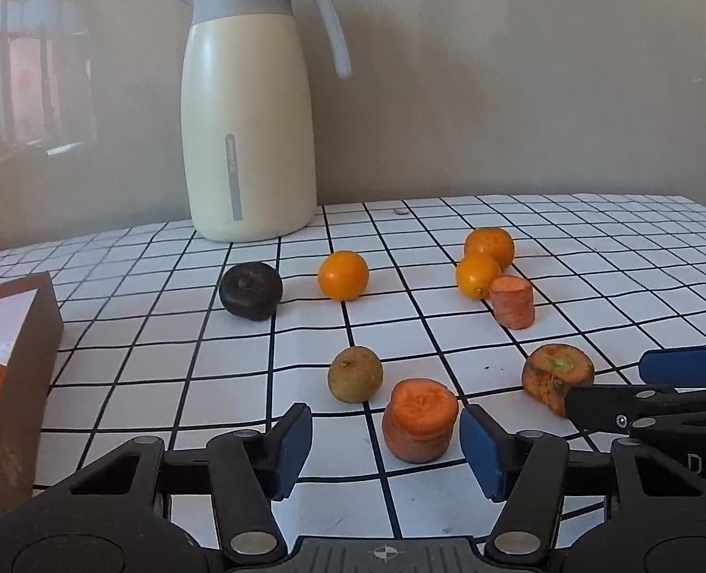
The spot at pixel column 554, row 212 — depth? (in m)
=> 0.483 m
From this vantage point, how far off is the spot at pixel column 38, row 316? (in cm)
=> 22.9 cm
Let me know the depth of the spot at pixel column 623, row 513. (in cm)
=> 5.8 cm
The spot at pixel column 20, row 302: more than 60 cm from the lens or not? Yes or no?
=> no
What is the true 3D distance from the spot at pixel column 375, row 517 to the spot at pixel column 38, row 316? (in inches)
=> 9.0 in
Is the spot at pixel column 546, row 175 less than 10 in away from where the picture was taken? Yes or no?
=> no
